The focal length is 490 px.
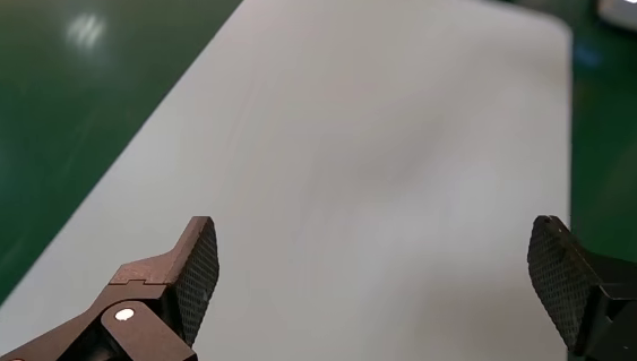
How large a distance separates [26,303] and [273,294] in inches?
9.58

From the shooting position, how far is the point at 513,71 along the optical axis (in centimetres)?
83.0

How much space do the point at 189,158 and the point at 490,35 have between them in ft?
1.931

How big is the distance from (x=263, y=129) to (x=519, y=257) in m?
0.366

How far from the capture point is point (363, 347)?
509 millimetres

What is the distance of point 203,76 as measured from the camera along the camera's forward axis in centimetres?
69.9

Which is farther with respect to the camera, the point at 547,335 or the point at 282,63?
the point at 282,63

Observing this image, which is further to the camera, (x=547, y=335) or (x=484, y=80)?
(x=484, y=80)

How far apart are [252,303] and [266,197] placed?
134mm

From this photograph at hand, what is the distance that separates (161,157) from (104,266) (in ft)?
0.496

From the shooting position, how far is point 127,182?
0.577 metres

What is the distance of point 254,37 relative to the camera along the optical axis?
76.3cm

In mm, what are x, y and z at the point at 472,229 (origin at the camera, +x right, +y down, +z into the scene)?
(194, 62, 612)

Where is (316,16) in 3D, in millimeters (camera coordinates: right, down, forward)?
(-4, -269, 822)

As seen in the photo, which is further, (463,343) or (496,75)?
(496,75)

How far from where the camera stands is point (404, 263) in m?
0.571

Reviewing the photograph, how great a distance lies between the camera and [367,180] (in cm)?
63.6

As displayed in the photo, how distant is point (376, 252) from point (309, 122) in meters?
0.209

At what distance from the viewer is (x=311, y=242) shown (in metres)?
0.572

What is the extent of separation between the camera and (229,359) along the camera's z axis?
1.586 feet

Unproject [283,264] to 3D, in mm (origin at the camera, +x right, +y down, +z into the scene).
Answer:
(-39, 95, 552)
